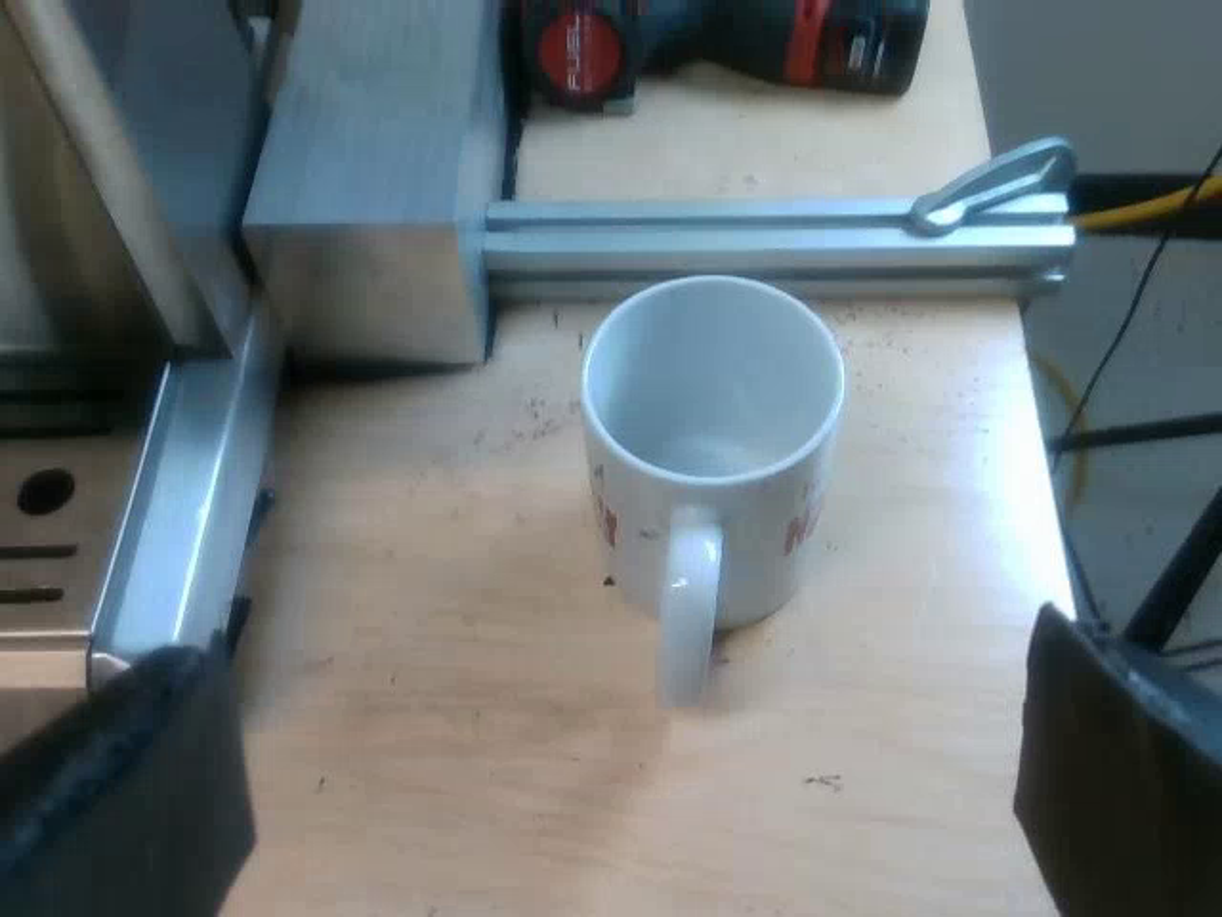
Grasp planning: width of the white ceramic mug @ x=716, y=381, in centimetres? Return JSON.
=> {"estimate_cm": 7.5}
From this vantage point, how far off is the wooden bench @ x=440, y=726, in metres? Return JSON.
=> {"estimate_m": 0.397}
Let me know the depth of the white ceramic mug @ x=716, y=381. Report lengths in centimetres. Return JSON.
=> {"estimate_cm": 41.0}
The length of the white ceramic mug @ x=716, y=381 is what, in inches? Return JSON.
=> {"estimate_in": 4.8}
